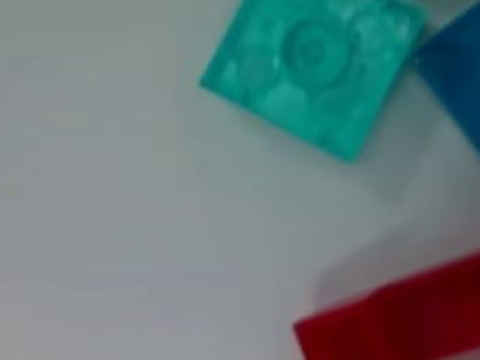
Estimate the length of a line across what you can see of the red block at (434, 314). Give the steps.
Real size ≈ 1.5 cm
Edge pixels: (419, 274), (449, 355)
Apparent size = √((449 - 419)² + (355 - 274)²) = 86 px
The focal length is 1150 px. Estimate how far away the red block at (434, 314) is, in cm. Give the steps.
Distance = focal length · real size / apparent size = 1150 · 1.5 / 86 = 20.1 cm
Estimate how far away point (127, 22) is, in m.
0.23
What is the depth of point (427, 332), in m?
0.21
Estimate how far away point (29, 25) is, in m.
0.23
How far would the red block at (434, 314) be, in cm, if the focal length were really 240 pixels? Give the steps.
Distance = focal length · real size / apparent size = 240 · 1.5 / 86 = 4.2 cm
